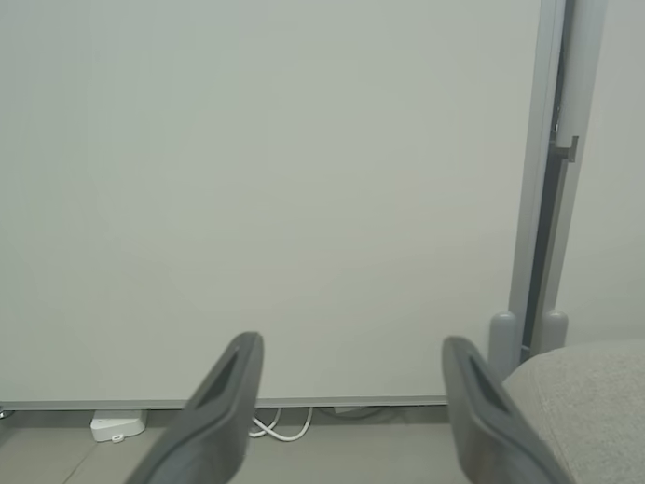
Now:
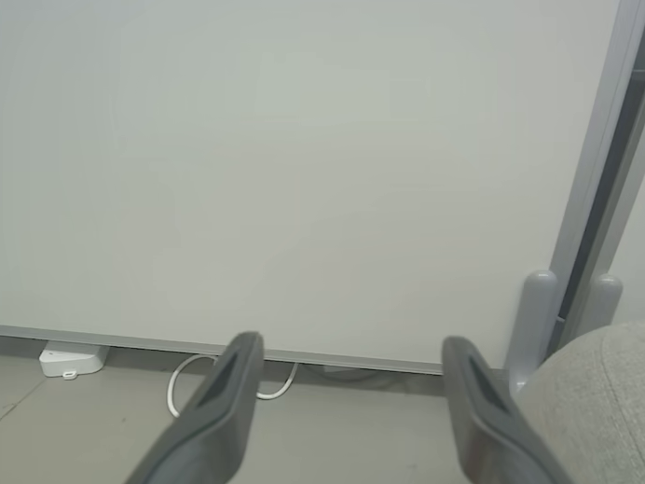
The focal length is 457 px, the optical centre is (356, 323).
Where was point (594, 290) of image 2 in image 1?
[545, 324]
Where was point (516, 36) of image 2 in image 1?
[457, 147]
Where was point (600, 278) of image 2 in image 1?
[549, 314]
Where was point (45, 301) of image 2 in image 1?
[95, 377]
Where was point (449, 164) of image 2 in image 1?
[419, 240]
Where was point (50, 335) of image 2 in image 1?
[97, 405]
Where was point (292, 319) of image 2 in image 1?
[305, 371]
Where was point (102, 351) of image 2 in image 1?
[143, 414]
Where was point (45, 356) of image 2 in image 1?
[95, 424]
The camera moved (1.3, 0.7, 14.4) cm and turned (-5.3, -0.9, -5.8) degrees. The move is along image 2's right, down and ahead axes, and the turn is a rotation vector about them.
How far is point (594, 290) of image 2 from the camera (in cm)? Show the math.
In image 1: (545, 324)
Lens distortion: small
With the camera's turn undone = (545, 324) rotated by (5.3, 0.9, 5.8) degrees = (555, 301)
Disparity in x = 555 - 594 = -39 px
Pixels from centre = 555 - 356 = 199 px
Depth = (focal length × move right - pixels from centre × move ahead) / disparity = (457 × 1.3 - 199 × 14.4) / (-39) = (594.1 - 2865.6) / (-39) = -2271.5 / (-39) = 58.2 cm
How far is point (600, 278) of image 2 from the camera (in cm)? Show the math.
In image 1: (549, 314)
Lens distortion: small
With the camera's turn undone = (549, 314) rotated by (5.3, 0.9, 5.8) degrees = (560, 292)
Disparity in x = 560 - 600 = -40 px
Pixels from centre = 560 - 356 = 204 px
Depth = (focal length × move right - pixels from centre × move ahead) / disparity = (457 × 1.3 - 204 × 14.4) / (-40) = (594.1 - 2937.6) / (-40) = -2343.5 / (-40) = 58.6 cm
